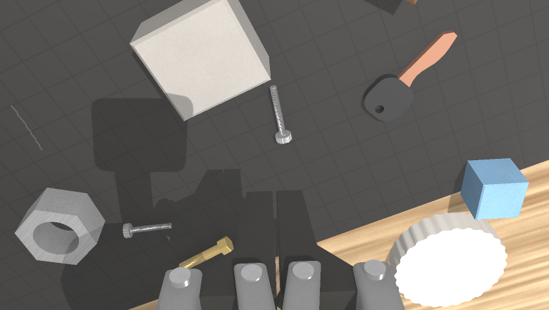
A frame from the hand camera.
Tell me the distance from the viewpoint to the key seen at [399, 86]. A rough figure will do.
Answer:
0.21 m
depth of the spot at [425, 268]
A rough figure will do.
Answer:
0.26 m
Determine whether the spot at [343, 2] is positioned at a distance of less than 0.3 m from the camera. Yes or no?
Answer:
yes
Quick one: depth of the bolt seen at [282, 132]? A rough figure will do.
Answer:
0.22 m
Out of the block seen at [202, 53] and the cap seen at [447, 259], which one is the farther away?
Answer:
the cap
